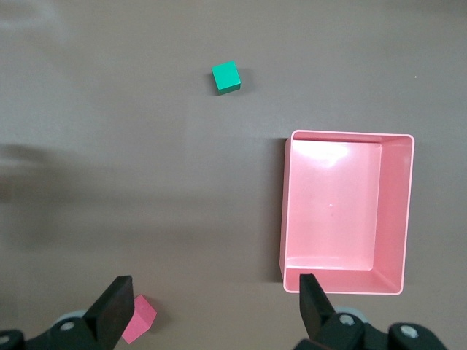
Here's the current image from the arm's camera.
Side to side, the width of the green cube at [226, 73] is about 48 millimetres.
The direct distance between the pink cube at [144, 313] and the green cube at [226, 73] works out to 550 millimetres.
